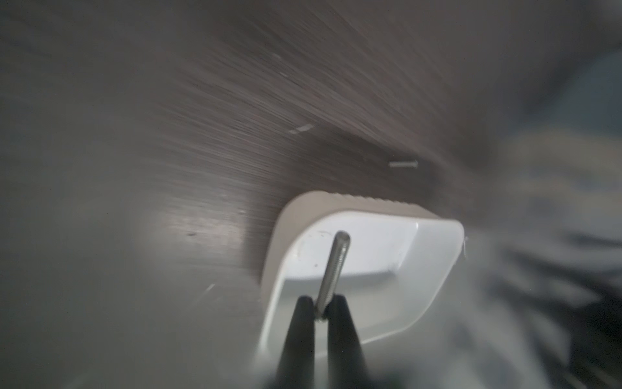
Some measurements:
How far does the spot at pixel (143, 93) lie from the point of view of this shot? 143 mm
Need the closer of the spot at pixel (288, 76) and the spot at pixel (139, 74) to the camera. The spot at pixel (139, 74)
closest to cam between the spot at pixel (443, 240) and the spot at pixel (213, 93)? The spot at pixel (213, 93)
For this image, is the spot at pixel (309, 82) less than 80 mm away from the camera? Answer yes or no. No
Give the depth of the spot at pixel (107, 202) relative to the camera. 157 mm
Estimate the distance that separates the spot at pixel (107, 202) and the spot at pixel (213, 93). 106 mm
